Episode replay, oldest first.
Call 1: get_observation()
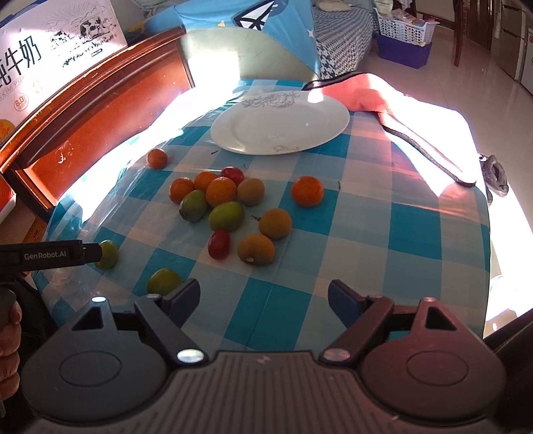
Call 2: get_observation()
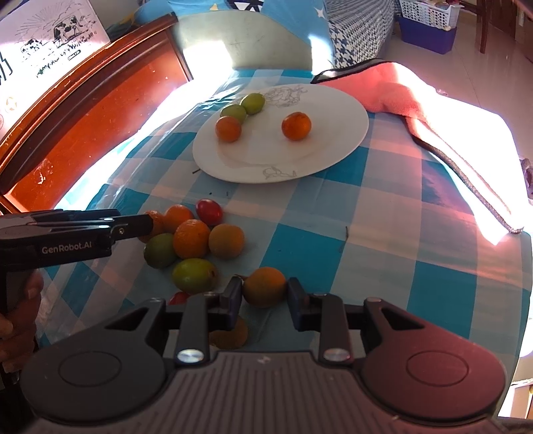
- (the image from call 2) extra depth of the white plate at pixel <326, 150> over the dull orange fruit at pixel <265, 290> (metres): 0.09
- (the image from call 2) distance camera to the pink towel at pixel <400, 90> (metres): 0.22
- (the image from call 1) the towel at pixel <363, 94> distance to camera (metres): 0.34
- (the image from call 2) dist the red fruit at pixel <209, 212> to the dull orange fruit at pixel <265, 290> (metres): 0.10
